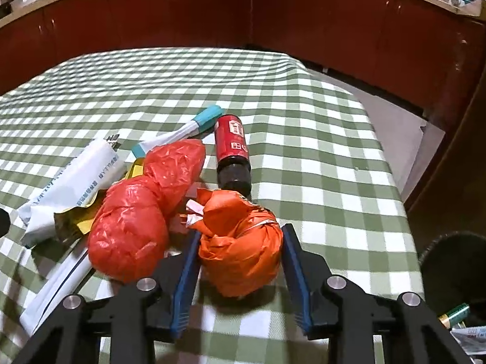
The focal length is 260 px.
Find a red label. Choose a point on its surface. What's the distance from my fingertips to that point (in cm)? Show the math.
Where the fingertips would meet: pixel (243, 243), depth ≈ 12.9 cm
Red label: pixel (228, 131), depth ≈ 18.7 cm
Forward = object depth − fingertip depth = 18.7 − 12.9 = 5.8 cm
Right of the fingertips ≈ -1.0 cm
Down from the fingertips ≈ -6.7 cm
Distance = √(forward² + right² + down²) = √(5.8² + (-1.0)² + (-6.7)²) = 8.9 cm
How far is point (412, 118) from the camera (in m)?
1.335
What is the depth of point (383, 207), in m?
0.160
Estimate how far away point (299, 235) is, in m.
0.145
